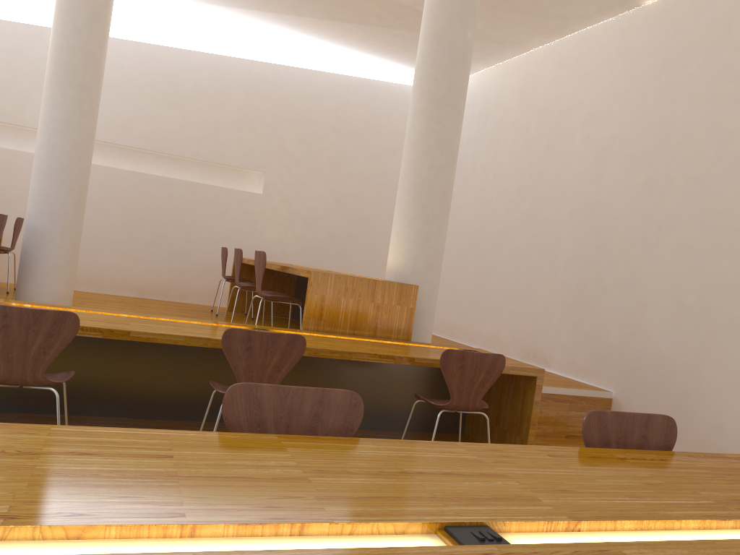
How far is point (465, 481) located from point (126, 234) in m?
6.43

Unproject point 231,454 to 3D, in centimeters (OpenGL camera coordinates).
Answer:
(-29, -38, -136)

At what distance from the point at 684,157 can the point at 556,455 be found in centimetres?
362

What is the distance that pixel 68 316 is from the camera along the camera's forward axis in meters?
2.61

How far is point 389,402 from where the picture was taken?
4253mm

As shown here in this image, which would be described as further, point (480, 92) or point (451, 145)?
point (480, 92)

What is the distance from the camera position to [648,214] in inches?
192

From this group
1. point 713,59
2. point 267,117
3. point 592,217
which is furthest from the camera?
point 267,117

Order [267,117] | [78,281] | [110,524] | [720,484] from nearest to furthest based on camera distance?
[110,524] < [720,484] < [78,281] < [267,117]

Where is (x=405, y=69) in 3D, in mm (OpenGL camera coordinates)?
(448, 2614, -8035)

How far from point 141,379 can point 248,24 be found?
16.3 feet

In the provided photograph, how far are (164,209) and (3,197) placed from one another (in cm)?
159

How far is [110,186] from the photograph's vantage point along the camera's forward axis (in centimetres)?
699

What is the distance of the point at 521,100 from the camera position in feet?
22.1

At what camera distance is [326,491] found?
1.22 metres

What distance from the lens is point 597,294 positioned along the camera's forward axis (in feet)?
17.3

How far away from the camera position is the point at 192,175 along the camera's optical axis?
24.6 feet

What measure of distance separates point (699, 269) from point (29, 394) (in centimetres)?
425

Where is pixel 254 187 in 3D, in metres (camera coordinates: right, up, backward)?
(-1.40, 1.09, -7.76)

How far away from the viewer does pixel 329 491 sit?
4.01ft

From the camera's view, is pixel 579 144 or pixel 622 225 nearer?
pixel 622 225

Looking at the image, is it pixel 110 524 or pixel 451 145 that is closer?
pixel 110 524

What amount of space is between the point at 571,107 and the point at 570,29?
2.41 feet
